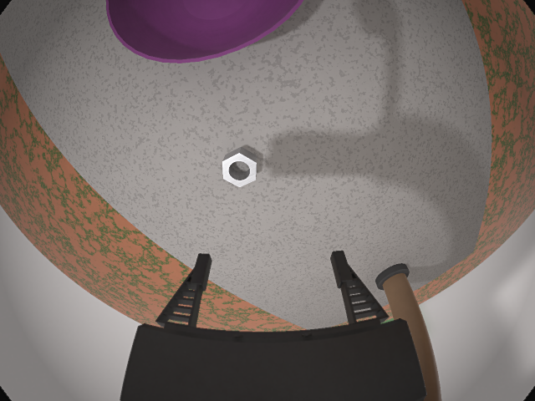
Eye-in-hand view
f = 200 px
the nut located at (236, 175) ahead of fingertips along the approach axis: 4.9in
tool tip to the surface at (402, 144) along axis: 5.3in
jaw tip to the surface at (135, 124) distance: 9.0in
